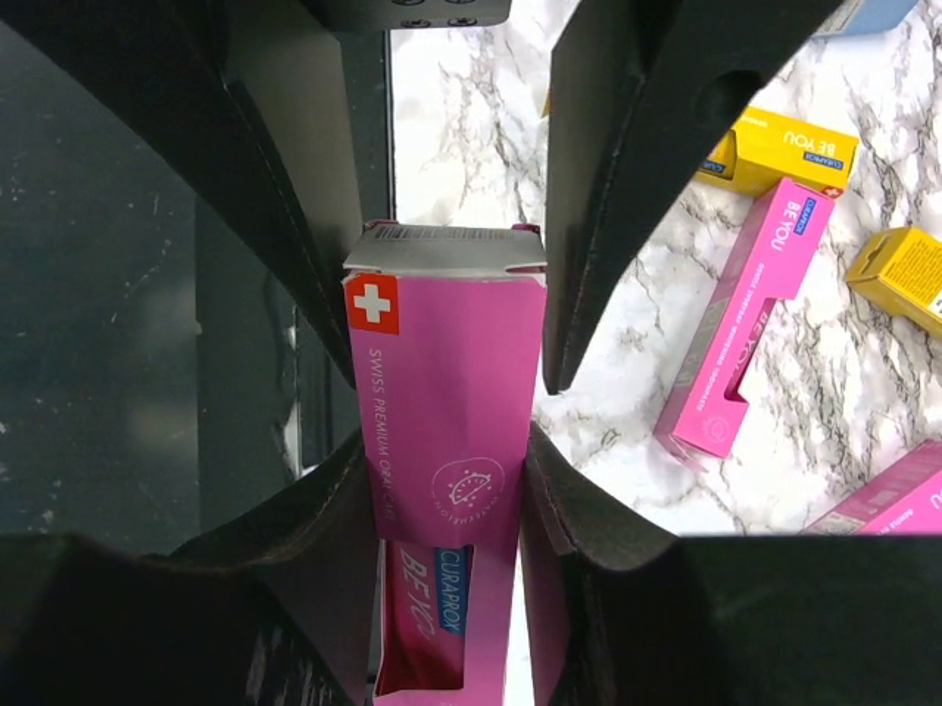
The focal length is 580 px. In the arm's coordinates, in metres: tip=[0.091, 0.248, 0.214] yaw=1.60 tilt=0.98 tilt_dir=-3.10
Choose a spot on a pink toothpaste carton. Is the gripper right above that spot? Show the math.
Pink toothpaste carton: pixel (901, 503)
Where the gripper would land: (451, 432)
Gap right in the image ≈ 0.228 m
Gap up in the image ≈ -0.045 m
Image right, in the arm's axes = (cos(yaw), sin(yaw)) = (cos(1.60), sin(1.60)) = (-0.029, 1.000)
Image up, in the arm's axes = (-sin(yaw), cos(yaw)) = (-1.000, -0.029)
Move = gap right * image right + gap up * image up = 0.228 * (-0.029, 1.000) + (-0.045) * (-1.000, -0.029) = (0.038, 0.229) m
Goal = tip + move = (0.091, 0.248) + (0.038, 0.229) = (0.129, 0.477) m
Distance to move = sqrt(0.038^2 + 0.229^2) = 0.232 m
Lined up (within 0.02 m)? 0.232 >= 0.02, so no
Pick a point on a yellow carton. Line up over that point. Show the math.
Yellow carton: pixel (767, 147)
Where the gripper would land: (451, 432)
Gap right in the image ≈ 0.169 m
Gap up in the image ≈ 0.152 m
Image right, in the arm's axes = (cos(yaw), sin(yaw)) = (cos(1.60), sin(1.60)) = (-0.029, 1.000)
Image up, in the arm's axes = (-sin(yaw), cos(yaw)) = (-1.000, -0.029)
Move = gap right * image right + gap up * image up = 0.169 * (-0.029, 1.000) + 0.152 * (-1.000, -0.029) = (-0.157, 0.165) m
Goal = tip + move = (0.091, 0.248) + (-0.157, 0.165) = (-0.066, 0.413) m
Distance to move = sqrt((-0.157)^2 + 0.165^2) = 0.228 m
Lined up before moving (within 0.02 m)? 0.228 >= 0.02, so no
